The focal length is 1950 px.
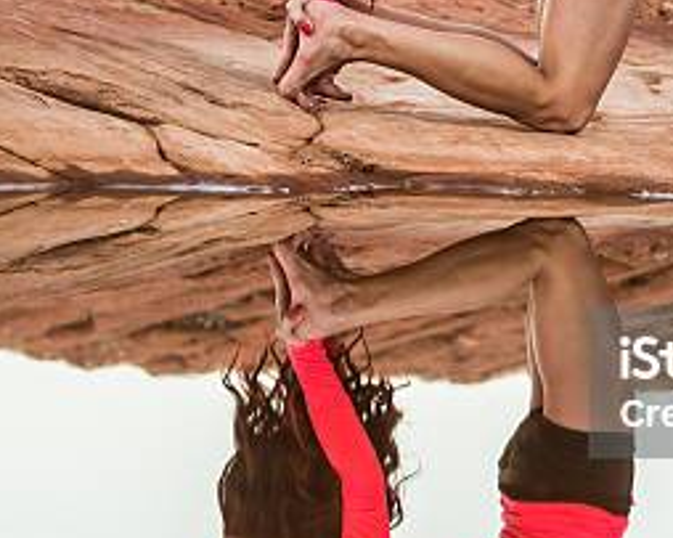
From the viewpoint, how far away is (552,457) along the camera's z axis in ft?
11.5

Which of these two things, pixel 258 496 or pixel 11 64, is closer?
pixel 258 496

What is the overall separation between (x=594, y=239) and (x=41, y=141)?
2772 mm

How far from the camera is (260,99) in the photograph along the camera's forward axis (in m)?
9.06

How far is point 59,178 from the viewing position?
8.19 m

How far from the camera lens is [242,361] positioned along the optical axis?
171 inches

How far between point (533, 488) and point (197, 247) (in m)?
3.20

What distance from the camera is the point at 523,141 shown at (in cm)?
858

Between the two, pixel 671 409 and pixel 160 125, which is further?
pixel 160 125

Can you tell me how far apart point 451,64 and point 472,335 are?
11.4ft

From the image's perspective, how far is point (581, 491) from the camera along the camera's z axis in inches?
128

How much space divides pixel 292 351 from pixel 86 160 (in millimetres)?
3999

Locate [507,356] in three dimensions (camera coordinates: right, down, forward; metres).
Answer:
(0.39, 0.20, 4.46)

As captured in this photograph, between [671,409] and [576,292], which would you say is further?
[576,292]

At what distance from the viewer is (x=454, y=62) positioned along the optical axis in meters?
8.05

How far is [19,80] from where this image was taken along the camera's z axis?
29.5 feet

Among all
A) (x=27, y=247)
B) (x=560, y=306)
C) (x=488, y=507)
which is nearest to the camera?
(x=488, y=507)

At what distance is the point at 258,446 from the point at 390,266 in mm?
2390

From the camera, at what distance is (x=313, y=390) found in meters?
4.02

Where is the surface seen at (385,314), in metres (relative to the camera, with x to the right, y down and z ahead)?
(0.13, 0.12, 5.02)

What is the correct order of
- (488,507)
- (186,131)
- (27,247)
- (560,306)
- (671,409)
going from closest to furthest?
(488,507)
(671,409)
(560,306)
(27,247)
(186,131)

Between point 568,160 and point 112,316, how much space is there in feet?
12.6

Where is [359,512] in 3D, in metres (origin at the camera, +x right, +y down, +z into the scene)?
(0.04, 0.38, 3.07)
